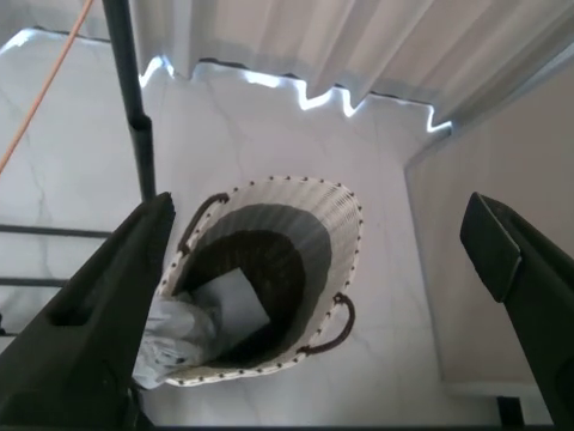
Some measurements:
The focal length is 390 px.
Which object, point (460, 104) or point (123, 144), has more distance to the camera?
point (460, 104)
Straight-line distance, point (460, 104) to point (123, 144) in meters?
1.26 meters
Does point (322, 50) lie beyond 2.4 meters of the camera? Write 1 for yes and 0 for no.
0
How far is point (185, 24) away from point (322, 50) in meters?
0.44 meters
